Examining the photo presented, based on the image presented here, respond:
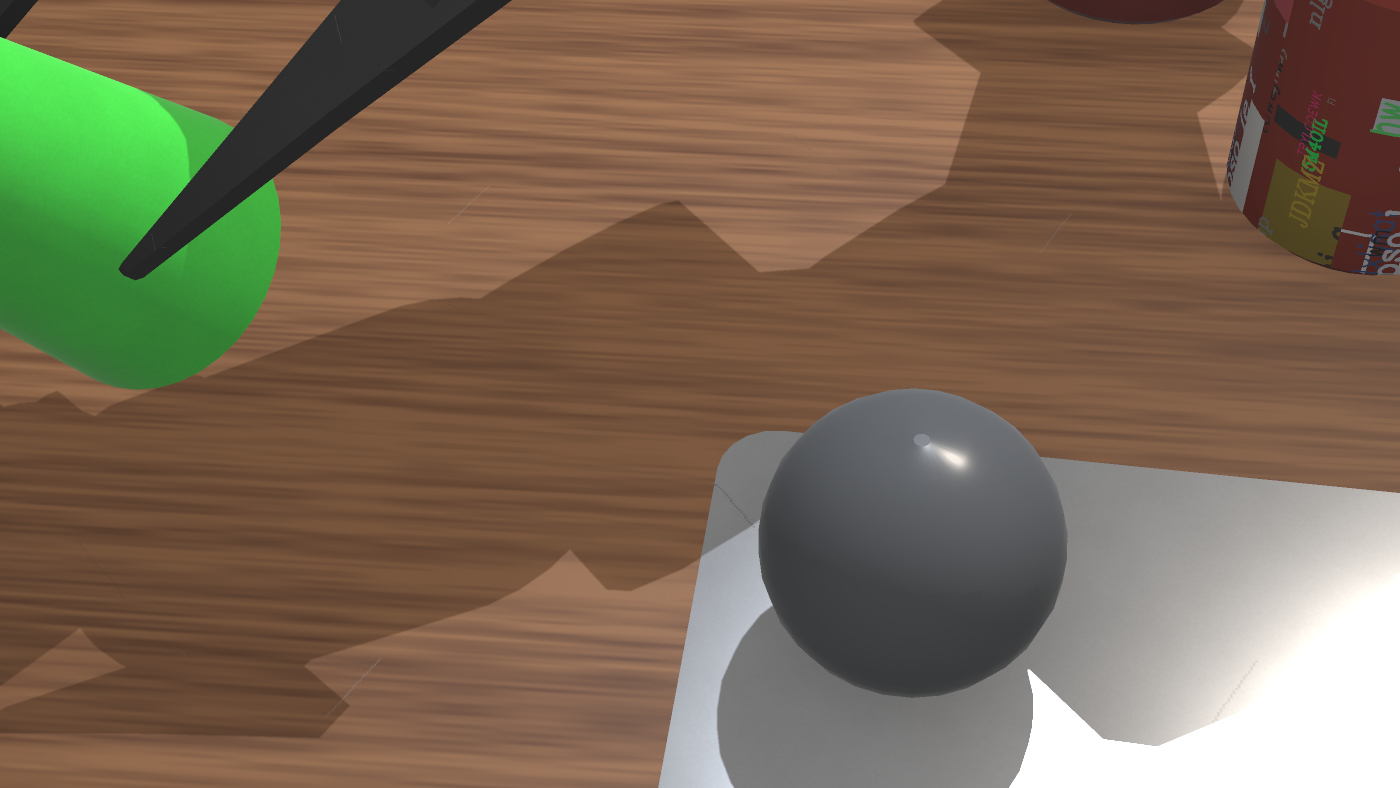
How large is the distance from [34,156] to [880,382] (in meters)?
0.22

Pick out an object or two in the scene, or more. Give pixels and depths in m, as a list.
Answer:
- ball [912, 543]: 0.416 m

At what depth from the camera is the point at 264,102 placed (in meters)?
0.42

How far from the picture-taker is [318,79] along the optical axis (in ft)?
1.37

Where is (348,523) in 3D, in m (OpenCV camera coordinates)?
(-0.085, 0.031, 0.498)

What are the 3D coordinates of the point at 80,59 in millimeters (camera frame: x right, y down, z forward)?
(-186, -101, 622)

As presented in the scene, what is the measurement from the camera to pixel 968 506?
0.42 metres

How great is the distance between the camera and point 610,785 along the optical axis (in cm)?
44.8

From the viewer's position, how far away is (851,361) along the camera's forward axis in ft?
1.75

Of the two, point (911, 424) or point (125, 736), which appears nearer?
point (911, 424)

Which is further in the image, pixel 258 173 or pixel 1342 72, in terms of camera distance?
pixel 1342 72

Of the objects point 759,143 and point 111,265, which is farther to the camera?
point 759,143

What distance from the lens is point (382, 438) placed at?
517 mm

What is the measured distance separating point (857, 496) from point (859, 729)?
2.51 inches

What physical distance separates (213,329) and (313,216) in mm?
112

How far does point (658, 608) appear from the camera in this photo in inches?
18.90

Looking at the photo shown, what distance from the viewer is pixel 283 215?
1.882 ft
